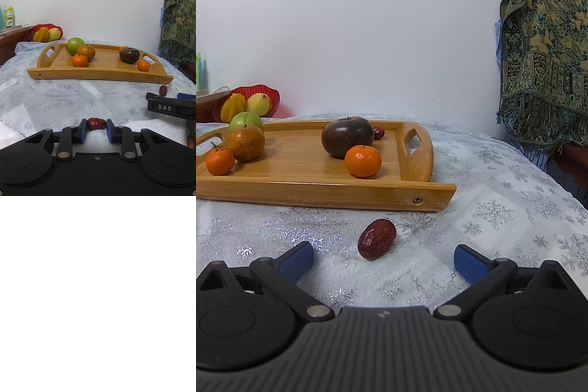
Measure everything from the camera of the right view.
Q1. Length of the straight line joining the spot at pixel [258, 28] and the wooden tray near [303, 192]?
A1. 0.796m

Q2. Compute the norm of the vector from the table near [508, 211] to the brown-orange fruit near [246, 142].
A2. That's roughly 0.317m.

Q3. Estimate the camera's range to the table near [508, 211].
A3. Estimated at 0.211m.

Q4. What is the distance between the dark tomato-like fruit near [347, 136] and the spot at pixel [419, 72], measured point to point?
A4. It comes to 0.512m.

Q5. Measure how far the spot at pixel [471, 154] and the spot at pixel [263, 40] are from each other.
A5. Best guess: 0.782m.

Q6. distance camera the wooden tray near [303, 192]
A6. 0.182m.

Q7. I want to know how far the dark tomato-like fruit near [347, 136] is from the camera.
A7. Close to 0.250m.

